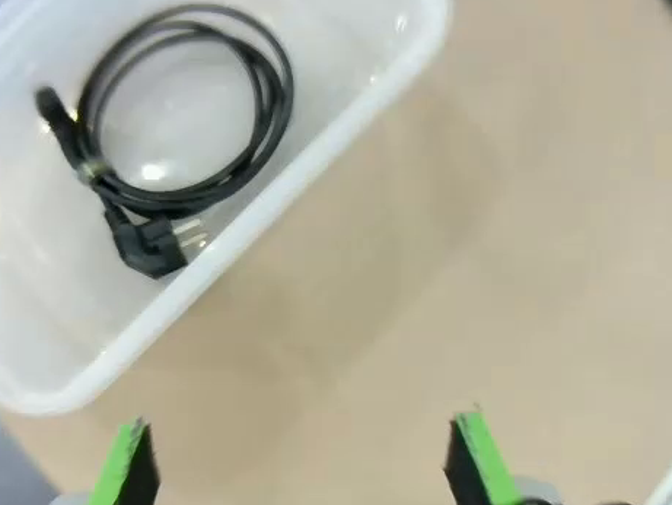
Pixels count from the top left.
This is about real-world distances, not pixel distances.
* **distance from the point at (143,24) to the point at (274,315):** 23.0 cm
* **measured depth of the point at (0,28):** 25.7 cm
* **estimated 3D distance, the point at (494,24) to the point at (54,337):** 41.8 cm
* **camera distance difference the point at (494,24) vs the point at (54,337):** 8.0 cm
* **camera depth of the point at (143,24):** 34.0 cm
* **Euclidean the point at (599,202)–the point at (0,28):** 44.2 cm
